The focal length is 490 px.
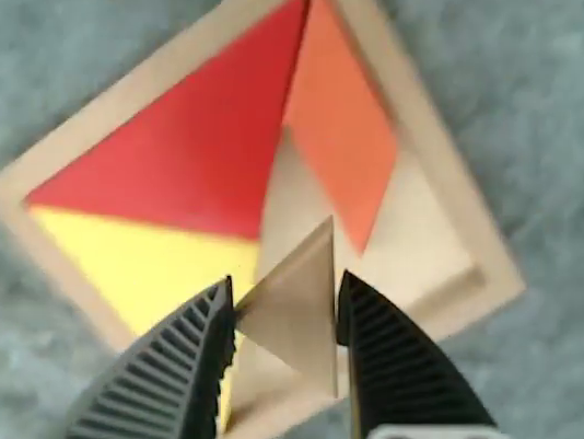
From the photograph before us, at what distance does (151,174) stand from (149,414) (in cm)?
8.0

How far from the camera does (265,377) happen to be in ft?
0.57

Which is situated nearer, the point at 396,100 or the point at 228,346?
the point at 228,346

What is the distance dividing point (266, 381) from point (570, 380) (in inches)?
4.37

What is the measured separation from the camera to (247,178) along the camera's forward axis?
14.7cm

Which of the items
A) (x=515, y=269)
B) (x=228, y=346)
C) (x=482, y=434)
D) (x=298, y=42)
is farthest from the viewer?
(x=515, y=269)

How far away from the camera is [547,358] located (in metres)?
0.18

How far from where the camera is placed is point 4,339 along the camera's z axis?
6.55 inches

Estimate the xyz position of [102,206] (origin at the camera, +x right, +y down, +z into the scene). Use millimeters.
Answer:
(-57, -4, 148)

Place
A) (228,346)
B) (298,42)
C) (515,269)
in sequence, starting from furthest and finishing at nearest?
1. (515,269)
2. (298,42)
3. (228,346)

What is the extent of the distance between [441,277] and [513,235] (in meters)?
0.03

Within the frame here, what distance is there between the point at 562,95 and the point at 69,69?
0.483 ft

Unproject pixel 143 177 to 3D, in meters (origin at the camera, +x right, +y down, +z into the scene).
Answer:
(-0.044, -0.012, 0.146)

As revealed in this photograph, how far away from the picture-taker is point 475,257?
161mm

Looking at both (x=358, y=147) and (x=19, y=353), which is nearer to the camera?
(x=358, y=147)

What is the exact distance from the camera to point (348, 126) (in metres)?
0.14

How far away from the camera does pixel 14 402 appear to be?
0.568 feet

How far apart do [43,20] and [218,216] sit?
0.240 ft

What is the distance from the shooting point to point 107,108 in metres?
0.14

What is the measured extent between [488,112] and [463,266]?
4.9cm

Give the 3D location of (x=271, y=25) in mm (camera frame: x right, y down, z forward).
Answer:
(-6, -53, 136)

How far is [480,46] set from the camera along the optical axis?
0.485 feet

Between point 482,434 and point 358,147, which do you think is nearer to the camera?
point 482,434
